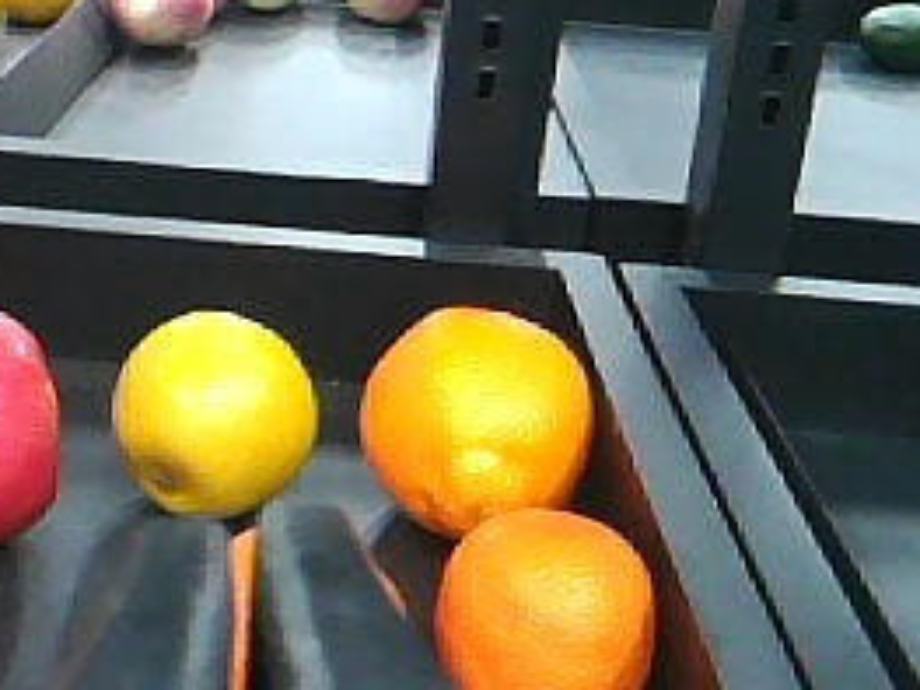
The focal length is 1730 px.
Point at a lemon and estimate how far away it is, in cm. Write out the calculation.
Position in the image: (218, 411)
Edges: (113, 415), (316, 415)
Span in the image = 316 − 113 = 203 px
Actual span ≈ 8.2 cm
Distance = focal length × actual span / span in the image = 1730 × 8.2 / 203 = 69.9 cm
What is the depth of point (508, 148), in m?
0.85
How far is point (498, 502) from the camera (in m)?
0.67
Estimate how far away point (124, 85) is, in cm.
133.7
